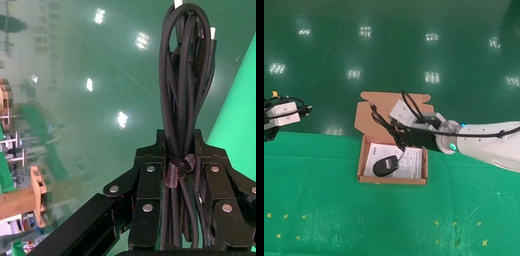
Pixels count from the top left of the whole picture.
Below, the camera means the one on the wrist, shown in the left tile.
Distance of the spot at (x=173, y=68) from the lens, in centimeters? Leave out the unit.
14.2

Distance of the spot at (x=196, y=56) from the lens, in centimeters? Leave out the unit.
14.1

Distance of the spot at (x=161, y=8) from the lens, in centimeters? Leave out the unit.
51.2

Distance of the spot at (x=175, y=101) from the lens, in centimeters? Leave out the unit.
14.5

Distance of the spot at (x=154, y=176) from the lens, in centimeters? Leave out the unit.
11.5

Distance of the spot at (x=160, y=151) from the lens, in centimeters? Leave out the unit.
14.3

